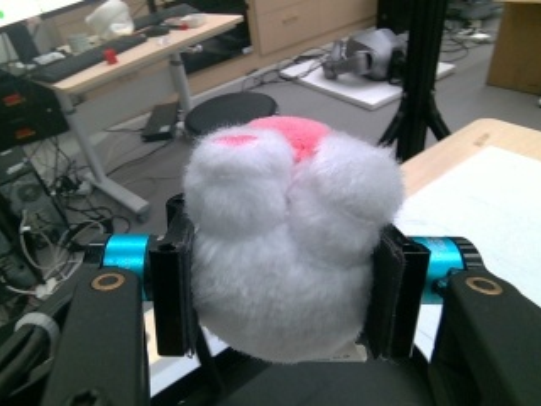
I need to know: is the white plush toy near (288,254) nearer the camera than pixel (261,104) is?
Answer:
Yes
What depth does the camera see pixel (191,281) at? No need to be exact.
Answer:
Looks like 8 cm.
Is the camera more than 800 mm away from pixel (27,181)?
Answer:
Yes
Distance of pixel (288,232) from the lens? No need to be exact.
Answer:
8 cm or so.
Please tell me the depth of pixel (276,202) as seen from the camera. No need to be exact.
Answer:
Its depth is about 8 cm.
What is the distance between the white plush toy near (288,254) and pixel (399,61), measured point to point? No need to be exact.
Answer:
Just about 232 cm.
